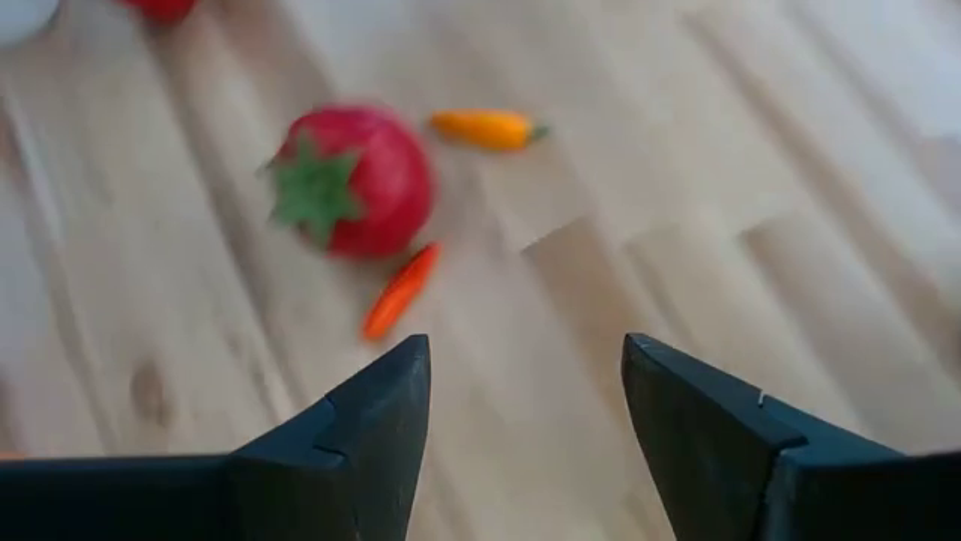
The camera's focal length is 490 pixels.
the orange pepper at (x=481, y=128) z distance from camera: 0.239 m
breadth of the orange pepper at (x=481, y=128): 0.019 m
the red-orange pepper at (x=400, y=293) camera distance: 0.228 m
the orange pepper at (x=481, y=128) span: 0.058 m
